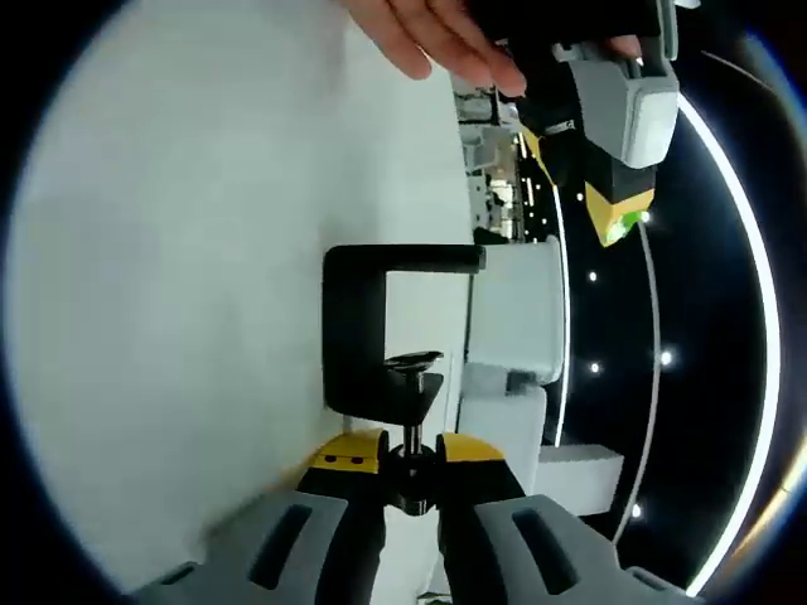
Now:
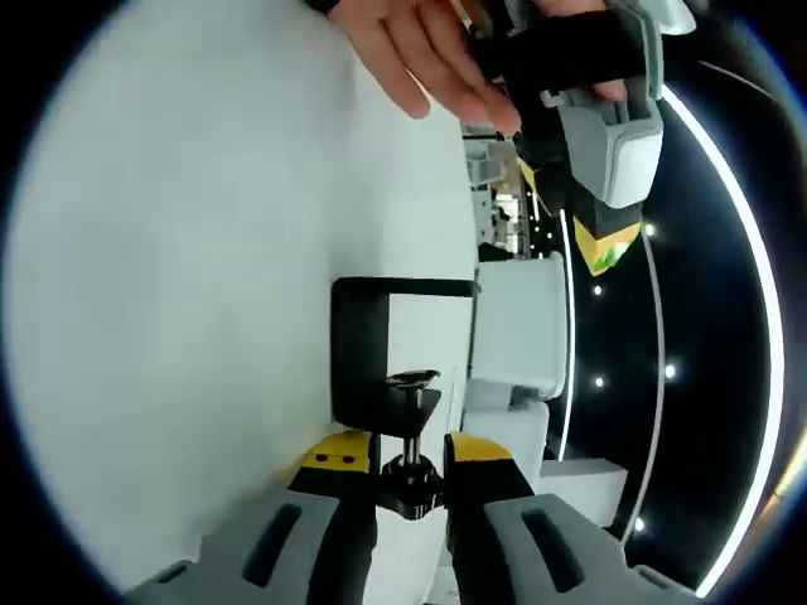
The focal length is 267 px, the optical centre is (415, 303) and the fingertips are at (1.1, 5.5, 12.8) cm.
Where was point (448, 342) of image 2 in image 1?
[445, 325]
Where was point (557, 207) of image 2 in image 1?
[561, 179]
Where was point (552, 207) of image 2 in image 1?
[557, 177]
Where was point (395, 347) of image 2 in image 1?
[392, 331]
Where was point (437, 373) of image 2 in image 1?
[439, 354]
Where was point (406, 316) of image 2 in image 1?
[404, 299]
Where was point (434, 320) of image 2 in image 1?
[432, 302]
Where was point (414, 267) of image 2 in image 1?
[412, 239]
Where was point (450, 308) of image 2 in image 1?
[449, 288]
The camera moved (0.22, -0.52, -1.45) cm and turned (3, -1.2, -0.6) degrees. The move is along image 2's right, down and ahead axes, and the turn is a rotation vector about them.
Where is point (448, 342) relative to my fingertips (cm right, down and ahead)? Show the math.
Same point in image 1: (445, 325)
Lens distortion: small
With the camera's turn undone = (445, 325) rotated by (-3, 1.2, 0.6) degrees = (451, 340)
Disparity in x = 451 - 448 = 3 px, too small to triangulate
Depth ~ 37.5 cm
Right of the camera = (x - centre x) * depth / focal length = (448 - 415) * 37.5 / 267 = 4.6 cm
Down from the camera = (y - centre y) * depth / focal length = (342 - 303) * 37.5 / 267 = 5.5 cm
Offset = (right, down, depth) - fingertips = (4.6, 5.5, 37.5) - (1.1, 5.5, 12.8) = (3.5, 0.0, 24.7) cm
Between the fingers? no
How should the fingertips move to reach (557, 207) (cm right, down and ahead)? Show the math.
Same point in image 1: (561, 179)
Lens distortion: too large to triangulate
Depth ~ 13.9 cm
Right of the camera ~ 8.7 cm
Down from the camera ~ -5.9 cm
Offset = (right, down, depth) - fingertips = (8.7, -5.9, 13.9) - (1.1, 5.5, 12.8) = (7.6, -11.4, 1.1) cm
Between the fingers? no
